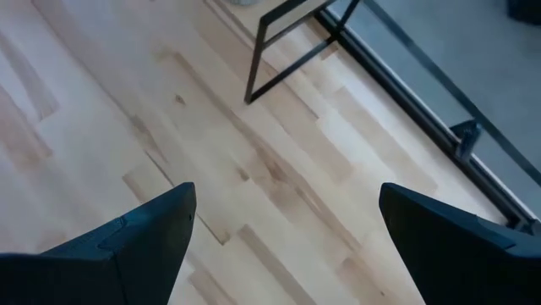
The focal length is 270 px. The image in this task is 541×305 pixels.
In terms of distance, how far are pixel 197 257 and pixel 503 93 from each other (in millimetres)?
2011

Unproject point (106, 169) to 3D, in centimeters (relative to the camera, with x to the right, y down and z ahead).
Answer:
(-21.6, 2.4, 36.5)

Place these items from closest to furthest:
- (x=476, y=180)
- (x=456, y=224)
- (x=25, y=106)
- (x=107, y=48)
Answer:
(x=456, y=224) < (x=25, y=106) < (x=107, y=48) < (x=476, y=180)

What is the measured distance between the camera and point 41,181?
0.348 meters

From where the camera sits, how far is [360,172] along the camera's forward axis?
16.63 inches

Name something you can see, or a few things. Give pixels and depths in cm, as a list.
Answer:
- shelf leg (255,61): 31.1 cm

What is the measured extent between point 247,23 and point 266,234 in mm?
262

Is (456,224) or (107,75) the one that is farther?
(107,75)

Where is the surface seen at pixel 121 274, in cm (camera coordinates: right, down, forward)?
(-3.3, 2.7, 6.1)

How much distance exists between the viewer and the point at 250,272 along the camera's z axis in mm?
359

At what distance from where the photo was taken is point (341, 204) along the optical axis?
404mm

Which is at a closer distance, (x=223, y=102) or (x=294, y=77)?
(x=223, y=102)

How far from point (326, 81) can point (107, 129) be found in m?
0.338

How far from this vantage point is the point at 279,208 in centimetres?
38.8

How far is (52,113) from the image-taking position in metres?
0.373

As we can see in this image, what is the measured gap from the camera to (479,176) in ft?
1.438

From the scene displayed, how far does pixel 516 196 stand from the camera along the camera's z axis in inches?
17.28

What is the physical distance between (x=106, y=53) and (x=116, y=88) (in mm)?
60
